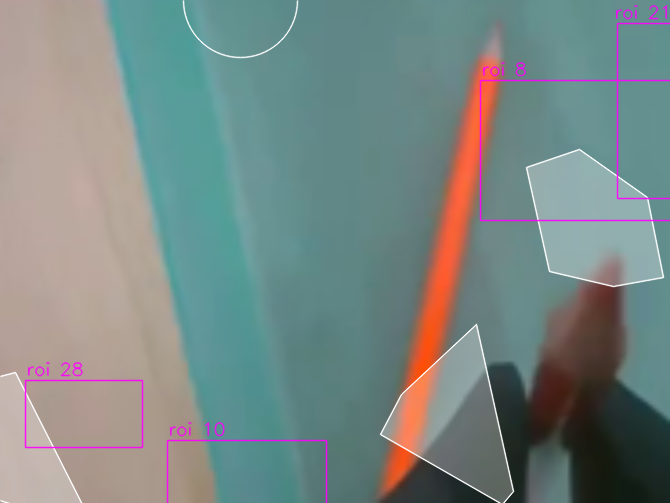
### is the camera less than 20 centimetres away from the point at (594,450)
yes

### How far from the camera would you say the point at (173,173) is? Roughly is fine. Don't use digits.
twenty-one centimetres

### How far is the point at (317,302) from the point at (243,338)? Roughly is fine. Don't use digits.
two centimetres

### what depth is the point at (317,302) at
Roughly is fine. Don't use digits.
twenty centimetres

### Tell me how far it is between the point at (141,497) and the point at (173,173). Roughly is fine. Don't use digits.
nine centimetres

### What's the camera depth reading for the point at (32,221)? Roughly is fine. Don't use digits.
twenty-one centimetres

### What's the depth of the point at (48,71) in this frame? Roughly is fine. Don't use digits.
twenty-one centimetres

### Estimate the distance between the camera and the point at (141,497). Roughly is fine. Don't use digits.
twenty centimetres

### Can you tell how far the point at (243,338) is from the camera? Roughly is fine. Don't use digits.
twenty centimetres

